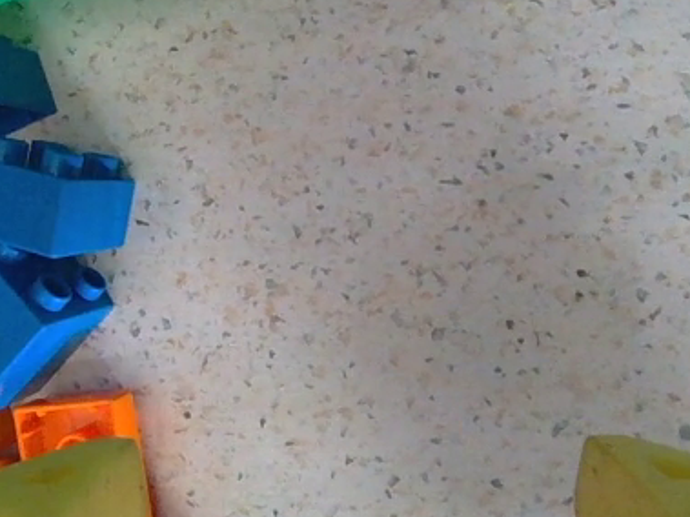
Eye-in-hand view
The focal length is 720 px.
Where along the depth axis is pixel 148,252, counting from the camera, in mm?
198 mm
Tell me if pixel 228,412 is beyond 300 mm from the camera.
no
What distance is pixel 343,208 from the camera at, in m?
0.183 m
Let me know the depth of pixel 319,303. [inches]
7.4 in
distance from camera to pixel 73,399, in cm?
19.6 cm
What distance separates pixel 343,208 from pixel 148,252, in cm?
5.7 cm
